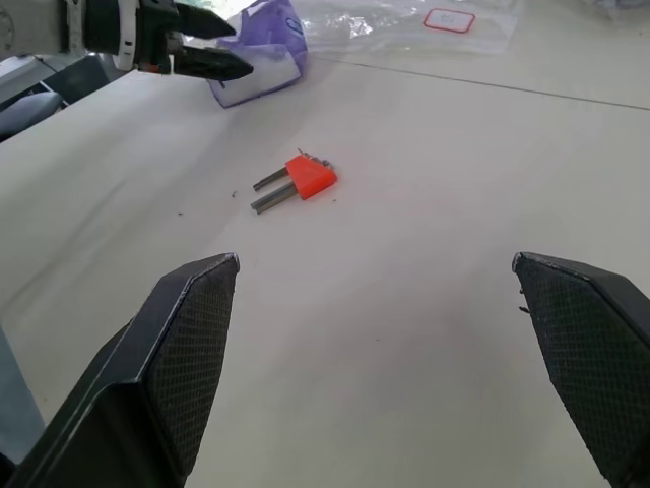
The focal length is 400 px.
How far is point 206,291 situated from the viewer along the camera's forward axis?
0.080 meters

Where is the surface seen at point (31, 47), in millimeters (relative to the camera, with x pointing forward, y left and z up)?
(290, 210, 143)

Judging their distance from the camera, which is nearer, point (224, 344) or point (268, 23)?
point (224, 344)

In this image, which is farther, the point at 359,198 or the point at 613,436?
the point at 359,198

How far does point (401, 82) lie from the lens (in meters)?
0.366

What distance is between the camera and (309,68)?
1.428ft

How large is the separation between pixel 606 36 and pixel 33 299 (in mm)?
500

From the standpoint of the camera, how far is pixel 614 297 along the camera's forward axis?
69 mm

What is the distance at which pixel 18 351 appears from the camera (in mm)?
263

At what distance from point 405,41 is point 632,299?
411 mm

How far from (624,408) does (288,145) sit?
309mm

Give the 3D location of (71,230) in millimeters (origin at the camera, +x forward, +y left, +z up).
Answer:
(348, 217, 12)

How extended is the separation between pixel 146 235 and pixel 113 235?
3.6cm

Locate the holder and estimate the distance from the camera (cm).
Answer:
(310,176), 29.0 cm

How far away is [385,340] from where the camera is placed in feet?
0.619

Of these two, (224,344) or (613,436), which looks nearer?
(613,436)

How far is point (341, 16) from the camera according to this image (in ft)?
1.607

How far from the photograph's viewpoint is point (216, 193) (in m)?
0.322
